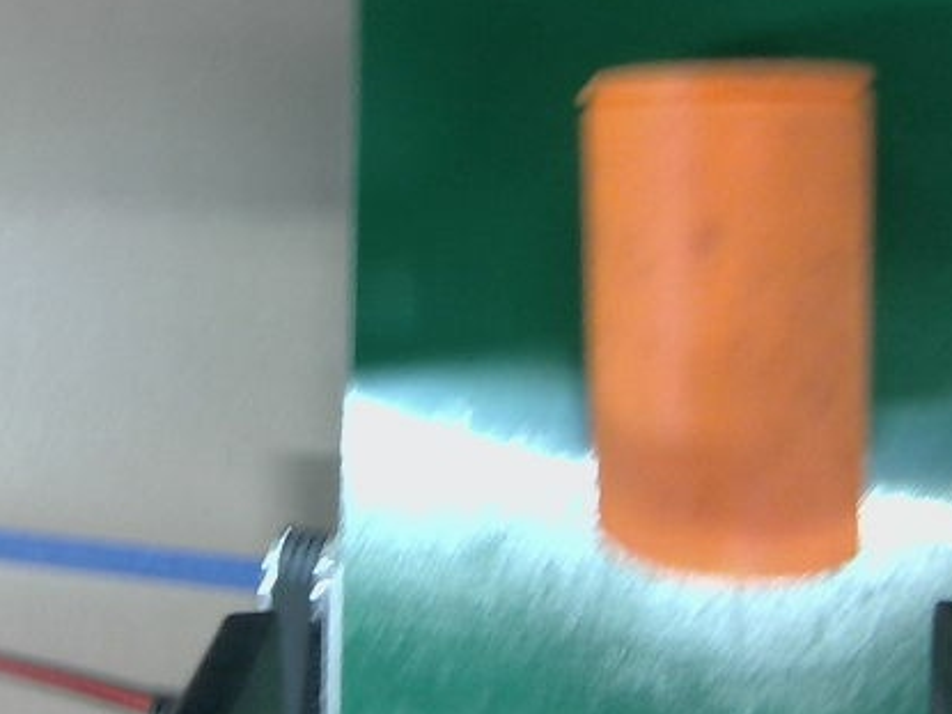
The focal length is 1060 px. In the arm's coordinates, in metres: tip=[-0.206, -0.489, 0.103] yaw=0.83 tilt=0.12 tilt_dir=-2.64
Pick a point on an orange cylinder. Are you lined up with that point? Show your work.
Orange cylinder: pixel (726, 171)
Going straight down, the gripper lands at: (609, 531)
Error right in the image ≈ 0.020 m
Error up in the image ≈ 0.068 m
Image right, in the arm's axes = (cos(yaw), sin(yaw)) = (cos(0.83), sin(0.83)) = (0.675, 0.738)
Image up, in the arm's axes = (-sin(yaw), cos(yaw)) = (-0.738, 0.675)
Move = error right * image right + error up * image up = 0.020 * (0.675, 0.738) + 0.068 * (-0.738, 0.675) = (-0.037, 0.061) m
Goal = tip + move = (-0.206, -0.489) + (-0.037, 0.061) = (-0.243, -0.428) m
Length of the move = sqrt((-0.037)^2 + 0.061^2) = 0.071 m
Lined up (within 0.02 m)? 0.071 >= 0.02, so no
